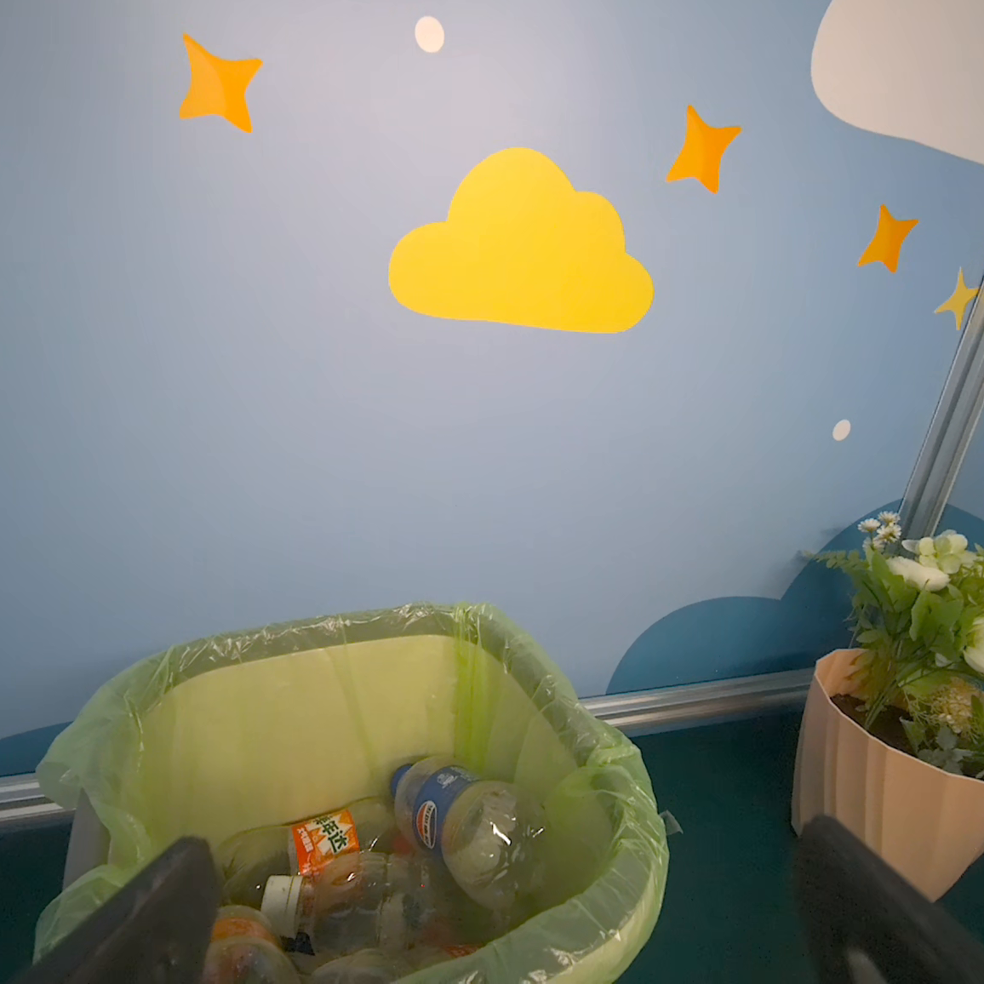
Were the wrist camera rolled upside down about its lens axis, would the white-capped bottle at (469, 819) show up to the right or left of the peach flowerpot?

Right.

If a wiper moved leftward across the whole photo, which would it pass later, the peach flowerpot or the white-capped bottle at (469, 819)?

The white-capped bottle.

